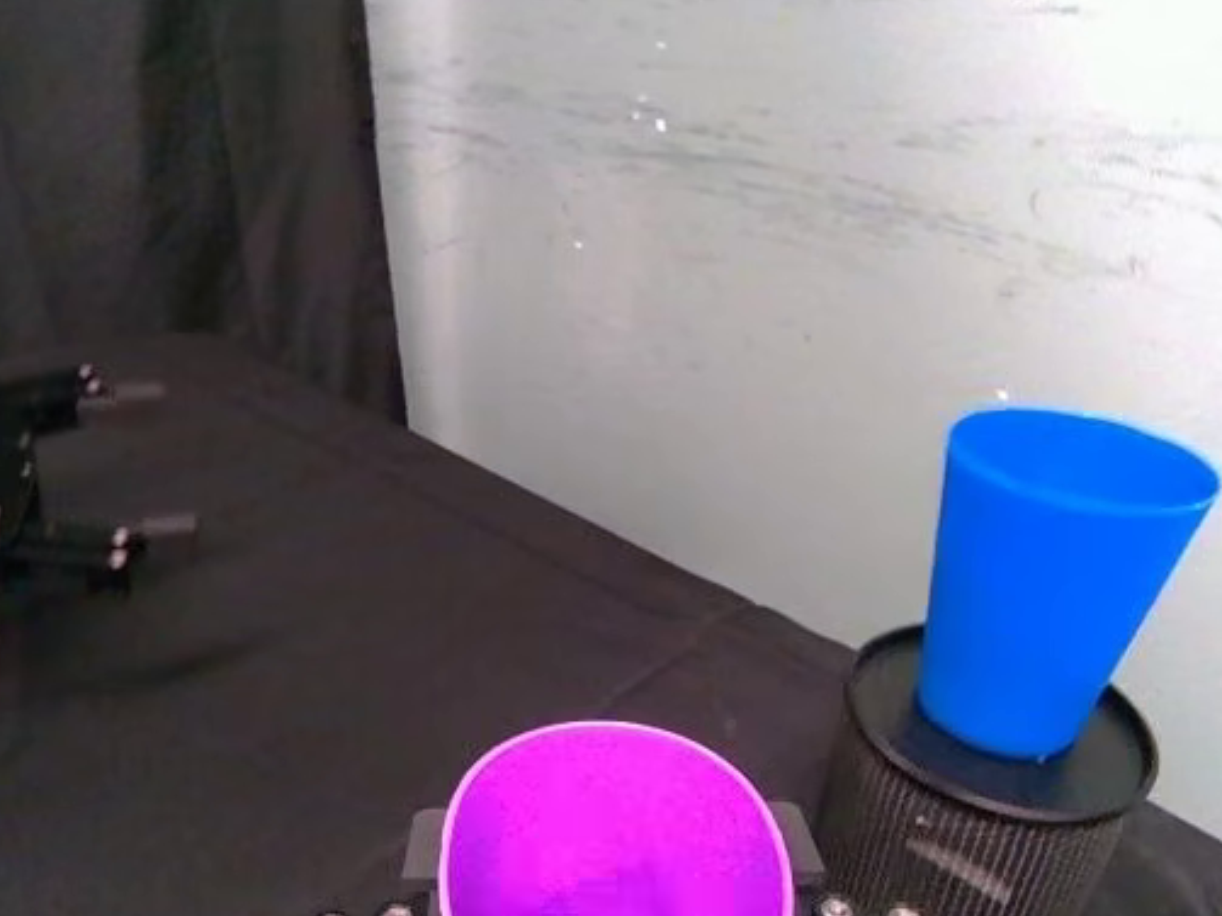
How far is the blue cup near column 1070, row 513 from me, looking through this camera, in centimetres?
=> 22 cm.
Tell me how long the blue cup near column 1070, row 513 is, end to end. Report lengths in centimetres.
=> 10 cm.
